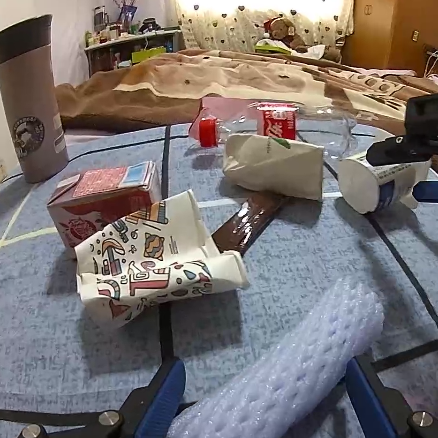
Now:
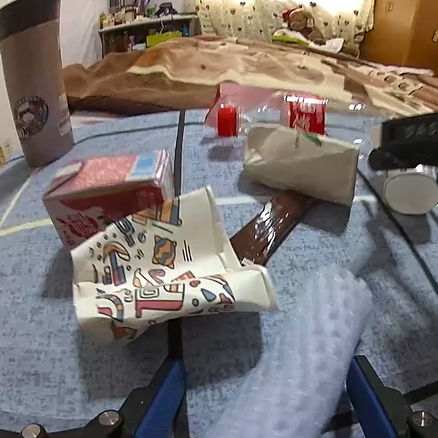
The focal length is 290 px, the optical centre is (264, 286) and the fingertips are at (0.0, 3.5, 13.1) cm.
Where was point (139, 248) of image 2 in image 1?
[132, 244]
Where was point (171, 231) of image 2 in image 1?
[159, 228]
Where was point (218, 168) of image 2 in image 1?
[202, 175]
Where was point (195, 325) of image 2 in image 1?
[182, 307]
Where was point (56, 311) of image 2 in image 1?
[61, 305]
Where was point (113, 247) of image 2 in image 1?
[110, 243]
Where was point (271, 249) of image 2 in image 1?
[248, 241]
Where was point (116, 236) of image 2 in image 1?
[112, 234]
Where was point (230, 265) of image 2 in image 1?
[211, 254]
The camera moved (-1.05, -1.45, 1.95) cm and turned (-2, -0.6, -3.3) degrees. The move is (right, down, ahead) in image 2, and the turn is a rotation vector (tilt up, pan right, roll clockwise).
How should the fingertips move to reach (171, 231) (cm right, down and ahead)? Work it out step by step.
Match in image 1: (159, 228)
Lens distortion: too large to triangulate
Estimated depth ≈ 13.2 cm
Right of the camera ≈ -4.4 cm
Down from the camera ≈ -2.6 cm
Offset = (right, down, depth) − fingertips = (-4.4, -2.6, 13.2) − (0.0, 3.5, 13.1) = (-4.4, -6.1, 0.1) cm
Would closing now pinch that exact spot? no
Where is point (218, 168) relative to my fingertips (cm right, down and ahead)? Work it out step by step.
Match in image 1: (202, 175)
Lens distortion: too large to triangulate
Estimated depth ≈ 22.1 cm
Right of the camera ≈ -3.7 cm
Down from the camera ≈ -9.6 cm
Offset = (right, down, depth) − fingertips = (-3.7, -9.6, 22.1) − (0.0, 3.5, 13.1) = (-3.7, -13.1, 9.0) cm
Would closing now pinch that exact spot? no
